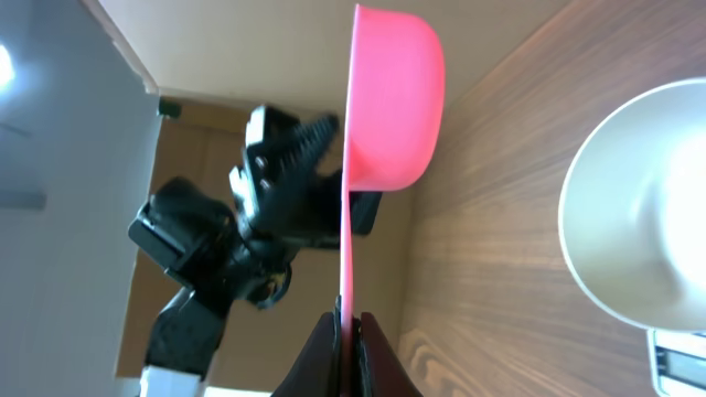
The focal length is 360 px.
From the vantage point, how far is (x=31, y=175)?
2.076 metres

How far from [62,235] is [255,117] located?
239.9 cm

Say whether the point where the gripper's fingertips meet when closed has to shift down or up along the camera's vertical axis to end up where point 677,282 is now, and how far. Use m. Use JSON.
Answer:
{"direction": "down", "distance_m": 0.031}

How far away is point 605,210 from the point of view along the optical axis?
317 mm

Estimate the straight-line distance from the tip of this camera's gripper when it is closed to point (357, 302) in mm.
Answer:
954

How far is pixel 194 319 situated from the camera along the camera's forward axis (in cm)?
31.0

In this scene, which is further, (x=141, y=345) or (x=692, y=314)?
(x=141, y=345)

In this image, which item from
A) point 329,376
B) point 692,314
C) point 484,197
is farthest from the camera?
point 484,197

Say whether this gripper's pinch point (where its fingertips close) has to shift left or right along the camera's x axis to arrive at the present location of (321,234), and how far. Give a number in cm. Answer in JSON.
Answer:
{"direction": "left", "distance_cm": 2.1}

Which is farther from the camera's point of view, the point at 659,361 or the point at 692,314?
the point at 659,361

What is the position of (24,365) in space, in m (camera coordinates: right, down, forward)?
(-1.853, 0.957, 2.028)

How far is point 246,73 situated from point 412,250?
0.634m

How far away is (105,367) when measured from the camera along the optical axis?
6.858 feet

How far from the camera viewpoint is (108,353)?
2.096 metres

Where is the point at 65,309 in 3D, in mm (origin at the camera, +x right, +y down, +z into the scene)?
(-1663, 653, 2075)

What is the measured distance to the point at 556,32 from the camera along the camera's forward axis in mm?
526

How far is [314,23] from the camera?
0.630m

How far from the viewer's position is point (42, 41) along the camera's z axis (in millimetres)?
2110

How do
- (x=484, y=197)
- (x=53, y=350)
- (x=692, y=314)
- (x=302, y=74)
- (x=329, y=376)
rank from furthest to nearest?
(x=53, y=350) → (x=302, y=74) → (x=484, y=197) → (x=692, y=314) → (x=329, y=376)

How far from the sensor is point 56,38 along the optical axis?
212.3cm

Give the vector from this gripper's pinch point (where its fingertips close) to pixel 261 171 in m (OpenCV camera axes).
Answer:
(-0.059, -0.053, 0.147)

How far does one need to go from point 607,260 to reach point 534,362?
23.5 centimetres

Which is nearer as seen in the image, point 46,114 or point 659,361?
point 659,361

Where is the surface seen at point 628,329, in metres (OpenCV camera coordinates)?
(0.276, 0.130, 0.350)

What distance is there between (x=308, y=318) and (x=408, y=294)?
28.4 centimetres

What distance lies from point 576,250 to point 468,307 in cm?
37.9

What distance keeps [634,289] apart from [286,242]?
10.99 inches
